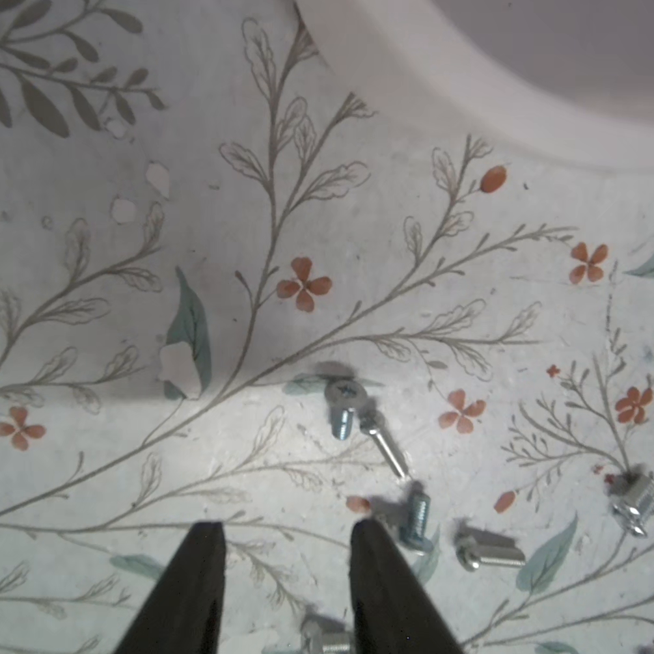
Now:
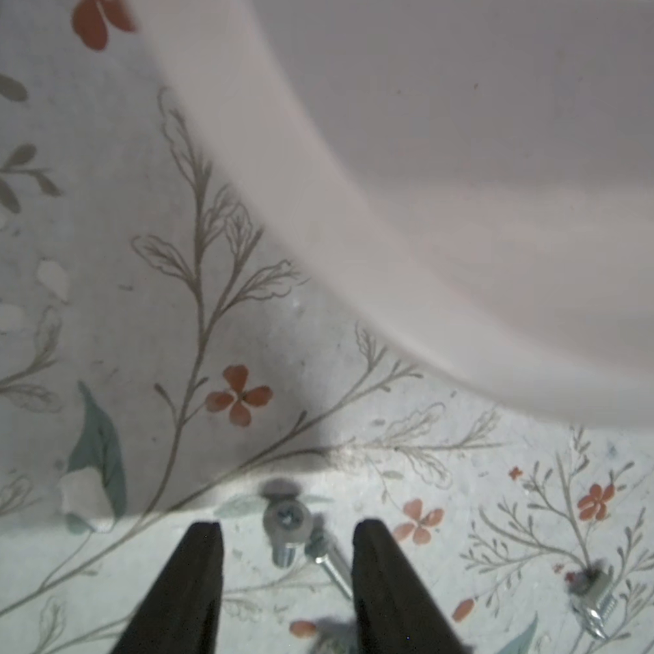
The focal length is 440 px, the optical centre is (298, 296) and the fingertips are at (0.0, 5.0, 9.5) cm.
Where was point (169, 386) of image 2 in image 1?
[247, 273]
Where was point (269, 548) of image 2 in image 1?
[328, 425]
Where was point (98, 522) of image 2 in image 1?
[189, 390]
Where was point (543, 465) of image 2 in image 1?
[580, 365]
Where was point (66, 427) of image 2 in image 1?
[165, 305]
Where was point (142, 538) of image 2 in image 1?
[223, 407]
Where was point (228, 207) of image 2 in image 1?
[296, 118]
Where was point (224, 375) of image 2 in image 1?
[292, 265]
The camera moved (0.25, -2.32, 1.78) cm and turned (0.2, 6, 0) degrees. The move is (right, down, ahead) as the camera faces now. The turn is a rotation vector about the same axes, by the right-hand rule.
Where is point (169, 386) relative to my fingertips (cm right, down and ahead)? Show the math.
Match in image 1: (247, 273)
Lens distortion: small
With the camera's turn undone = (247, 273) rotated by (-0.2, -6, 0) degrees = (200, 274)
Shift in y = 274 - 386 = -112 px
Pixels from centre = 274 - 296 = -22 px
Depth = (focal length * move down - pixels from centre * move ahead) / shift = (440 * (-2.32) - (-22) * 1.78) / (-112) = (-1020.8 - (-39.16)) / (-112) = -981.64 / (-112) = 8.8 cm
Right of the camera = (x - centre x) * depth / focal length = (169 - 298) * 8.8 / 440 = -2.6 cm
Down from the camera = (y - centre y) * depth / focal length = (386 - 296) * 8.8 / 440 = 1.8 cm
From the fingertips = (right, down, depth) - fingertips = (-2.6, 1.8, 8.8) - (0.0, 5.0, 9.5) = (-2.6, -3.2, -0.7) cm
Is that point where the fingertips would close? no
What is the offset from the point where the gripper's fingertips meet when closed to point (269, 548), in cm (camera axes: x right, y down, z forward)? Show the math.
Match in image 1: (328, 425)
Lens distortion: small
With the camera's turn undone = (328, 425) rotated by (-0.2, -6, 0) degrees = (282, 426)
Shift in y = 426 - 548 = -122 px
Pixels from centre = 426 - 296 = 130 px
Depth = (focal length * move down - pixels from centre * move ahead) / shift = (440 * (-2.32) - 130 * 1.78) / (-122) = (-1020.8 - 231.4) / (-122) = -1252.2 / (-122) = 10.3 cm
Right of the camera ~ -0.7 cm
Down from the camera ~ 5.6 cm
From the fingertips = (right, down, depth) - fingertips = (-0.7, 5.6, 10.3) - (0.0, 5.0, 9.5) = (-0.7, 0.6, 0.8) cm
Is that point where the fingertips would close? yes
